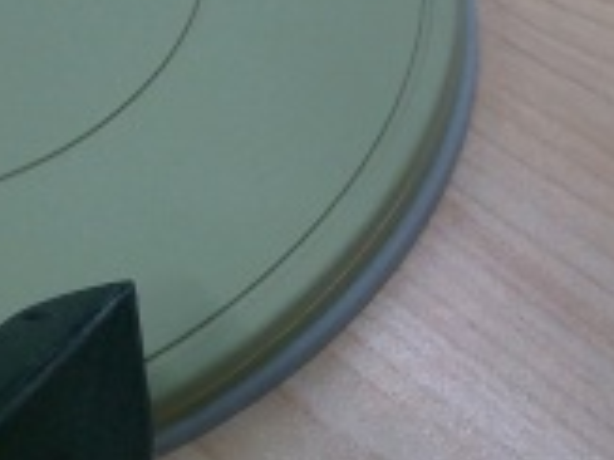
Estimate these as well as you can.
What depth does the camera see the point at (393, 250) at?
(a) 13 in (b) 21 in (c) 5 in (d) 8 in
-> c
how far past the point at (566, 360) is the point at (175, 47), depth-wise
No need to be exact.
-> 1 in.
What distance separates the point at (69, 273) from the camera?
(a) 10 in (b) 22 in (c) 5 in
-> c
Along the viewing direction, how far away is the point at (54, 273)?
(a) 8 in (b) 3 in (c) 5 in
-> c
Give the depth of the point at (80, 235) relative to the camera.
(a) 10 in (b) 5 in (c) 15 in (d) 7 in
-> b
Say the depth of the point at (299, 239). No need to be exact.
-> 5 in.
